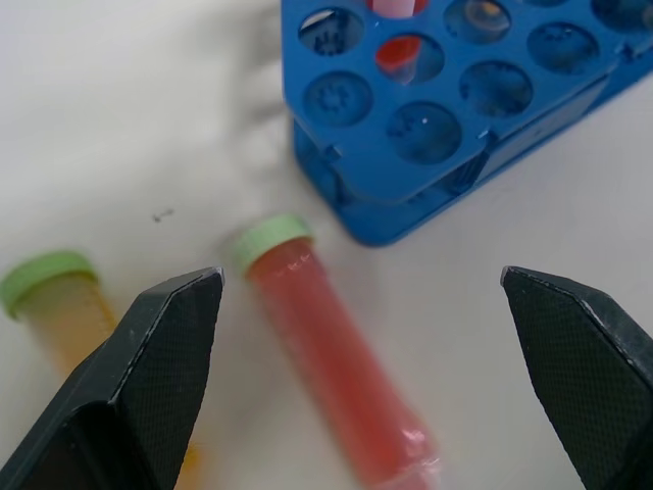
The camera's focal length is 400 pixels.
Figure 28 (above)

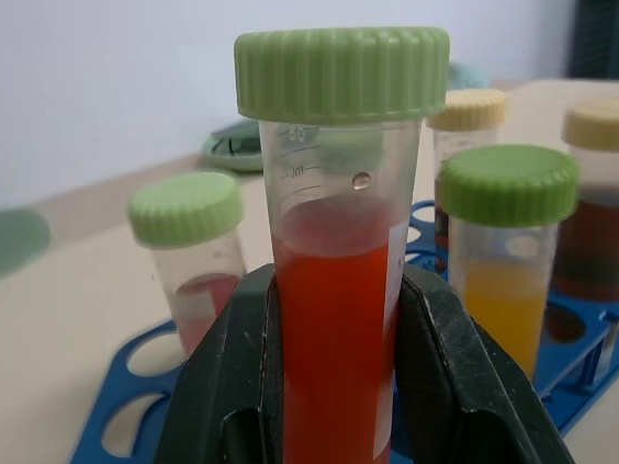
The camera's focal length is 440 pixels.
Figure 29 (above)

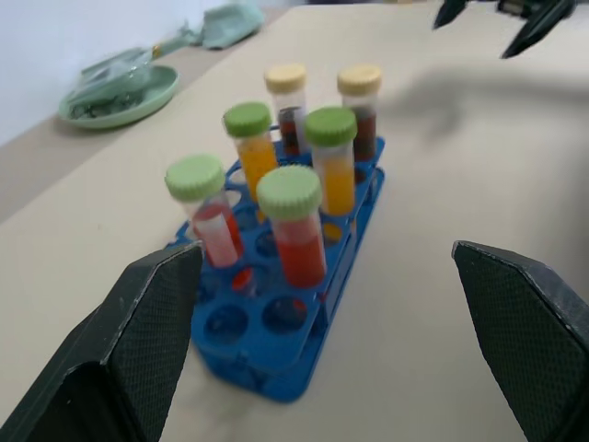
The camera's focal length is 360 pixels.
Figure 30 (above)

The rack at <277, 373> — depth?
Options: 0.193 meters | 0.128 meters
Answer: 0.193 meters
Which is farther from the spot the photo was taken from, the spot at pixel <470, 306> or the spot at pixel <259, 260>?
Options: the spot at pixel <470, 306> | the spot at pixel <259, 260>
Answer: the spot at pixel <259, 260>
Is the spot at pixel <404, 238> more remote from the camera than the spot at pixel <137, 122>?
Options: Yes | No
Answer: No
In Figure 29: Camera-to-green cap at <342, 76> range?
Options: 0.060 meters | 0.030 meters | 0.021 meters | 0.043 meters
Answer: 0.060 meters
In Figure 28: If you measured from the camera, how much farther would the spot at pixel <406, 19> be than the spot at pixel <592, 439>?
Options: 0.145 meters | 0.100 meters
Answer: 0.100 meters
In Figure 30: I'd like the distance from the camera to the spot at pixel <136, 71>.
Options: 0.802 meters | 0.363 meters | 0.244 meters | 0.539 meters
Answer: 0.539 meters
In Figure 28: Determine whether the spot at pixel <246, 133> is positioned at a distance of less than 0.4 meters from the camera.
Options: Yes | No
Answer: Yes
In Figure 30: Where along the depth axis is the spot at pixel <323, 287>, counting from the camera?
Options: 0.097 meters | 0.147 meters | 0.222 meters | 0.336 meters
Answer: 0.222 meters
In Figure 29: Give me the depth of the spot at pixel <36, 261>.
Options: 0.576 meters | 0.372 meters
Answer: 0.372 meters
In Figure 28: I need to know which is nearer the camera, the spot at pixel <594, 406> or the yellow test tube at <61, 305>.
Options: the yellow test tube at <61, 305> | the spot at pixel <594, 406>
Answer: the spot at pixel <594, 406>
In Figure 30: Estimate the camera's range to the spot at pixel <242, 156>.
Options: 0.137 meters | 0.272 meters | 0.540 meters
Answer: 0.272 meters
